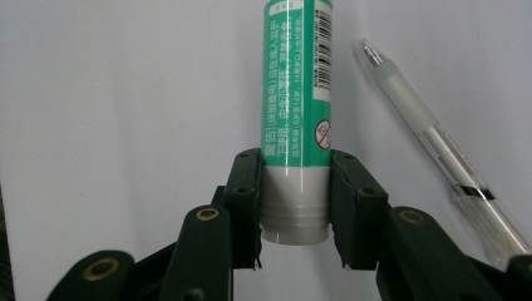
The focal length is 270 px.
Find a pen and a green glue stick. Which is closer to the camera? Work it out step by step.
Pen: at (505, 243), depth ≈ 11.8 cm
Green glue stick: at (296, 69), depth ≈ 8.8 cm
Compare the depths: 8.8 < 11.8
Closer: green glue stick
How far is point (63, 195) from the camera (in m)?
0.155
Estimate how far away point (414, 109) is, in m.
0.131
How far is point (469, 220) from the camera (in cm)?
12.7
